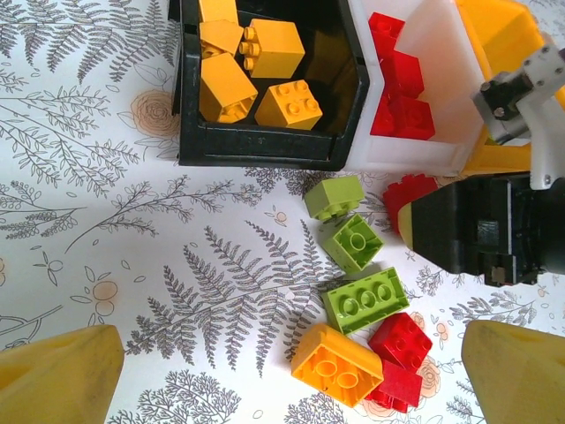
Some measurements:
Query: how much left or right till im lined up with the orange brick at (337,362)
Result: 3.0 centimeters right.
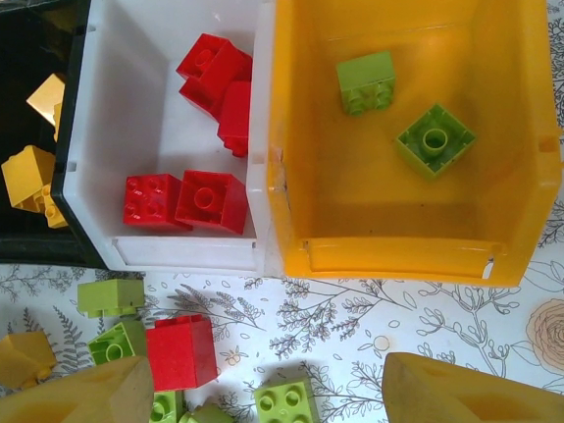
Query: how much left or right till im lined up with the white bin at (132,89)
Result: 8.9 centimeters left.
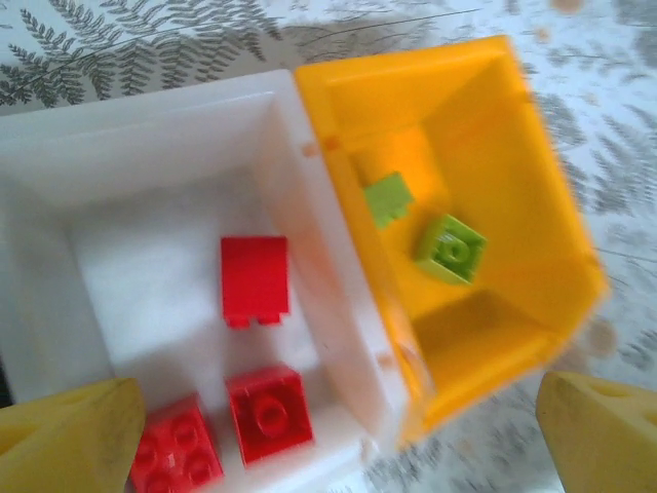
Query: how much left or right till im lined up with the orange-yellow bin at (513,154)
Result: 9.4 centimeters right.
